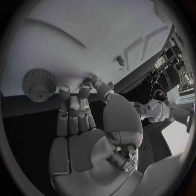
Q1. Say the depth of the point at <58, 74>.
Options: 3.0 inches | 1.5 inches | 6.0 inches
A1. 3.0 inches

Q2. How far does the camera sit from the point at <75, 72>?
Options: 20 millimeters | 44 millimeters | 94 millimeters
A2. 94 millimeters

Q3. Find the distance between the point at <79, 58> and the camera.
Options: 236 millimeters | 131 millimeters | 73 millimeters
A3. 73 millimeters

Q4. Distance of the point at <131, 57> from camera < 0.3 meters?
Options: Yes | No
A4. Yes

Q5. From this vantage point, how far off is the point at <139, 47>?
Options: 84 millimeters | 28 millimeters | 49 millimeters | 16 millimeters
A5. 84 millimeters

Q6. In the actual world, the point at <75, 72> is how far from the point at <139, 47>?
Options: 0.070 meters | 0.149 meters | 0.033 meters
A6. 0.149 meters

